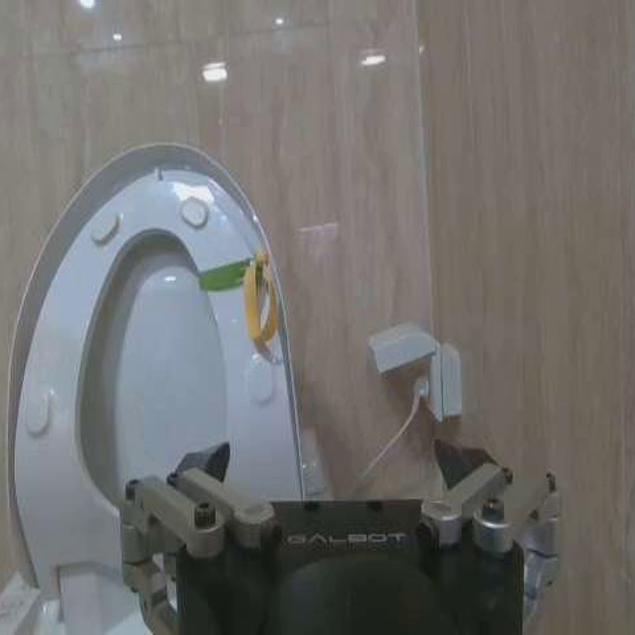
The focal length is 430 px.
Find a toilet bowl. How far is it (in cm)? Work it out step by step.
Position in the image: (138, 367)
Endpoints: (9, 402), (291, 375)
Size in pixels = √((291 − 9)² + (402 − 375)²) = 283 px
Actual size ≈ 37.8 cm
Depth = focal length × actual size / size in pixels = 430 × 37.8 / 283 = 57.4 cm
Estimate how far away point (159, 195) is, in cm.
62.8
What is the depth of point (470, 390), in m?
0.75
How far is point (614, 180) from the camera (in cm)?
38.9
